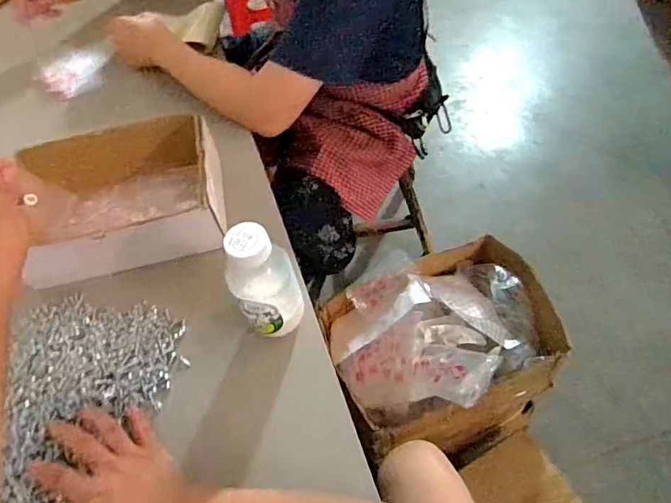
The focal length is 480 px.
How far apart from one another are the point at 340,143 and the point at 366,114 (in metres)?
0.076

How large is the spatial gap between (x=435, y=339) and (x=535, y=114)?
1399 mm

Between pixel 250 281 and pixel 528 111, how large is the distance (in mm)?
1883

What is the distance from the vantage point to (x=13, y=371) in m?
0.545

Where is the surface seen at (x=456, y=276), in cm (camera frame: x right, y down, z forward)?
(26.1, 5.2, 102.9)

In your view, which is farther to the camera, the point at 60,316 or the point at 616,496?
the point at 616,496

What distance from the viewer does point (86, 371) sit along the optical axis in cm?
51.8

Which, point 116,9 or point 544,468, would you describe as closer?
point 116,9

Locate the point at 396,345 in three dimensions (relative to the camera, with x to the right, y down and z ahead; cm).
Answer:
(12.3, 18.6, 95.6)

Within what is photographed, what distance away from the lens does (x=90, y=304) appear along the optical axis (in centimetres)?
60.2

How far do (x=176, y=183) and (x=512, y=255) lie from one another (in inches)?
26.29

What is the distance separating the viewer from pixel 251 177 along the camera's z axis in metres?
0.702

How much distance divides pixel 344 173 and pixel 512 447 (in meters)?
0.735

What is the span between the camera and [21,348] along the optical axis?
0.563 m

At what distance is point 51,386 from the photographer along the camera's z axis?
20.09 inches

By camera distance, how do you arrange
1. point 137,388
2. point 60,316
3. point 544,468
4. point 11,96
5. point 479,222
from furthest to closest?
point 479,222
point 544,468
point 11,96
point 60,316
point 137,388

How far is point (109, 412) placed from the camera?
0.516m

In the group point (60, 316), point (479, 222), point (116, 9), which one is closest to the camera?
point (60, 316)

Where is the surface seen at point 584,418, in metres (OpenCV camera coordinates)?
(0.548, 0.367, 1.047)

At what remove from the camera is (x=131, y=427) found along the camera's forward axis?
1.621 ft

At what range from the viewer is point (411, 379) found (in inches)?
37.13

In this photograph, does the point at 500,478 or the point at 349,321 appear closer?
the point at 349,321

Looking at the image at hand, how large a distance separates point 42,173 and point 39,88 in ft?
1.041
